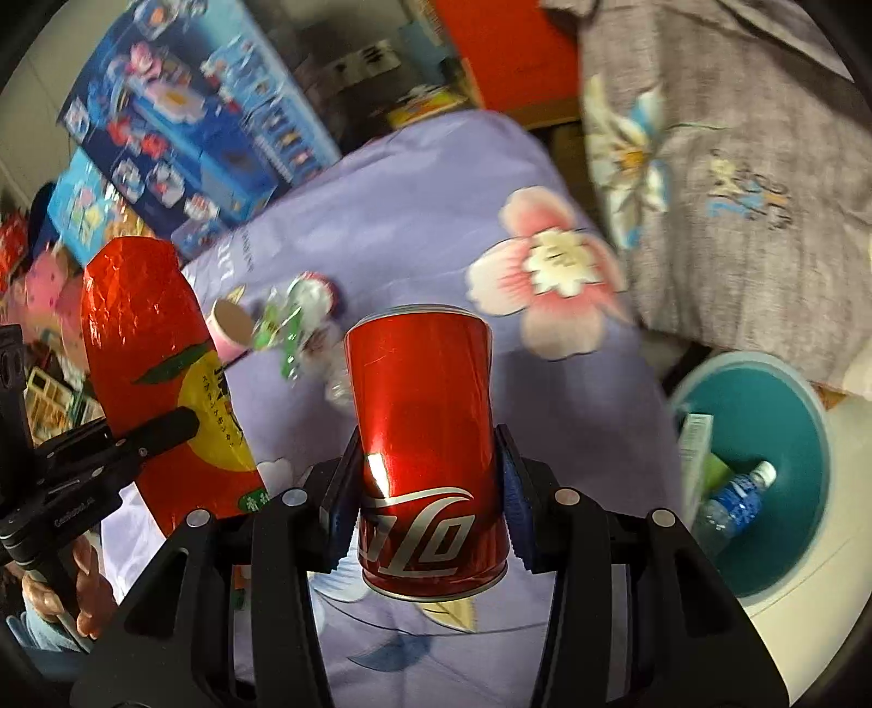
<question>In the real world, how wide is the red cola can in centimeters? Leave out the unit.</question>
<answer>4.2</answer>
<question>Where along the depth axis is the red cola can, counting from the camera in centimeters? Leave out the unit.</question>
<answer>9.2</answer>
